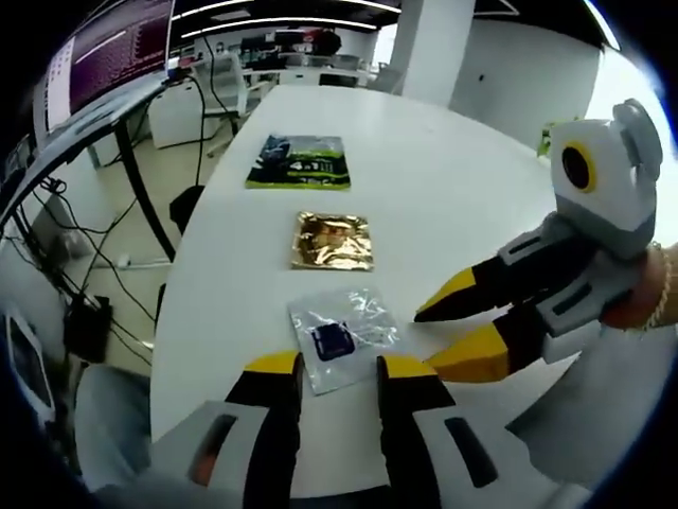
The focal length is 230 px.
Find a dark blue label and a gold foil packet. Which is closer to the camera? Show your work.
Dark blue label: at (341, 337), depth ~ 13.5 cm
Gold foil packet: at (334, 239), depth ~ 18.7 cm
Compare the depths: 13.5 < 18.7
Closer: dark blue label
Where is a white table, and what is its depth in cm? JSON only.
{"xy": [456, 202], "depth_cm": 26.1}
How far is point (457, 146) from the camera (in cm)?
44.3
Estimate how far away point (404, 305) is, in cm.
15.6
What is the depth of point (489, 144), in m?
0.594
